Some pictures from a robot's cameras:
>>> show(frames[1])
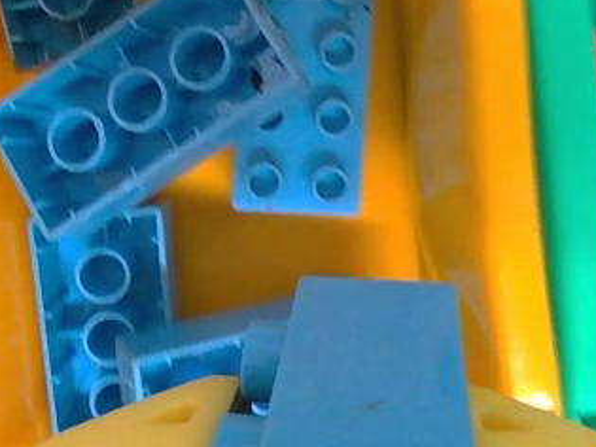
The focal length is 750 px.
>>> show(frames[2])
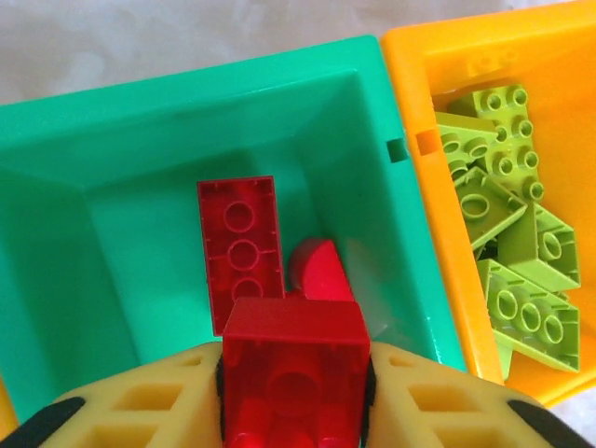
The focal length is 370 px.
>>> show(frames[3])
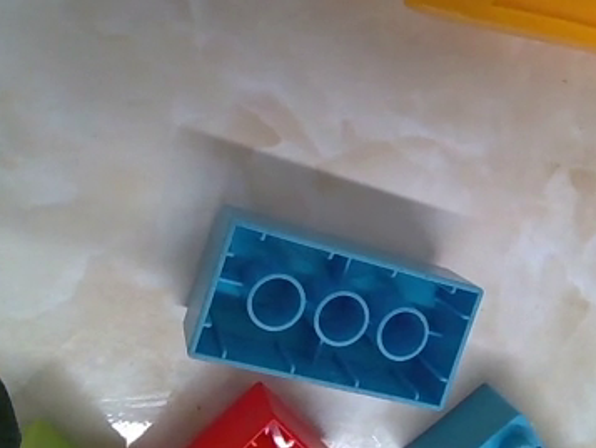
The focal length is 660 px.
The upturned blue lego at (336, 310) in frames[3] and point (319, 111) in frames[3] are 49 millimetres apart.
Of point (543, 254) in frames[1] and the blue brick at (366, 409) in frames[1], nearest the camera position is the blue brick at (366, 409) in frames[1].
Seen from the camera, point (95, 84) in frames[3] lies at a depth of 151 millimetres.
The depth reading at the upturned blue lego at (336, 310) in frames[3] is 158 millimetres.
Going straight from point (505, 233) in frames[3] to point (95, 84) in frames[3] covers 115 millimetres.
